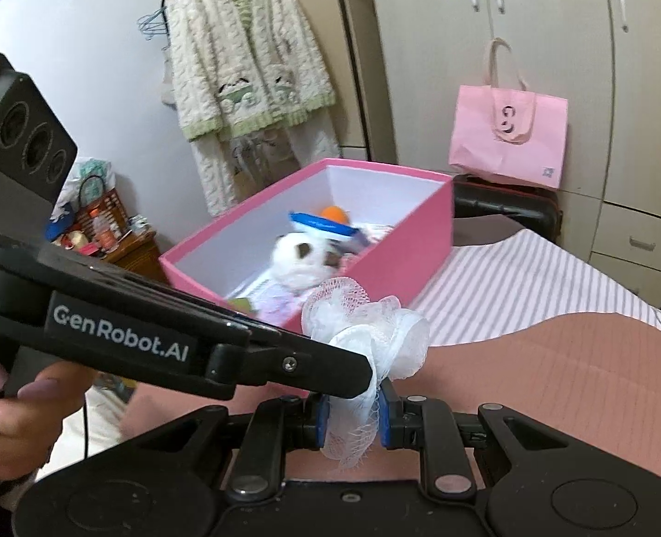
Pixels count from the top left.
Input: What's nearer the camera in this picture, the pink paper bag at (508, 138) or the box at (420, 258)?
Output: the box
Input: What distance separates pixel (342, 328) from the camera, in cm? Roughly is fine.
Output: roughly 13 cm
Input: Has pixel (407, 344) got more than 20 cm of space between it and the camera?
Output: nope
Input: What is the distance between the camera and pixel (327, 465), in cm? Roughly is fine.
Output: roughly 24 cm
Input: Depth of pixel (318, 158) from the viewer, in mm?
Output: roughly 1360 mm
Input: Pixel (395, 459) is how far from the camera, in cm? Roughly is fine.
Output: roughly 23 cm
